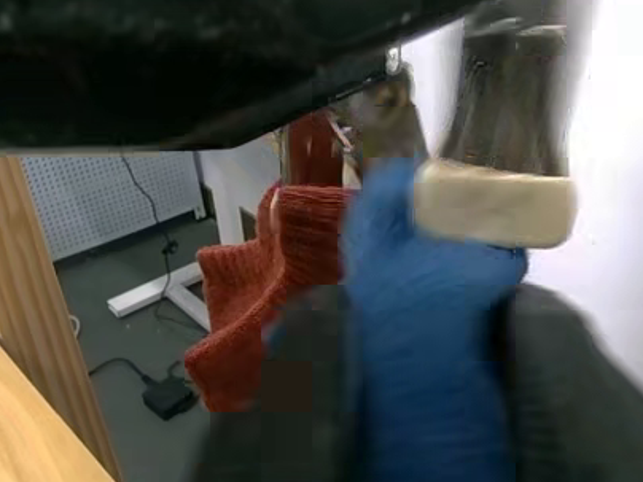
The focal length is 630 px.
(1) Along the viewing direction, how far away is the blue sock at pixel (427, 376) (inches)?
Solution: 3.3 inches
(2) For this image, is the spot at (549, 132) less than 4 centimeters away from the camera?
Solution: nope
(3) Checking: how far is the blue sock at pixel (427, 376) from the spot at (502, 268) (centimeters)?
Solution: 1.9 centimeters
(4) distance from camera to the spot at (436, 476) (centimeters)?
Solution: 8.3 centimeters
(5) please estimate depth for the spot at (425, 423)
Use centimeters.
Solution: 8.3 centimeters
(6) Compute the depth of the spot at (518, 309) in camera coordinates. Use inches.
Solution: 3.4 inches
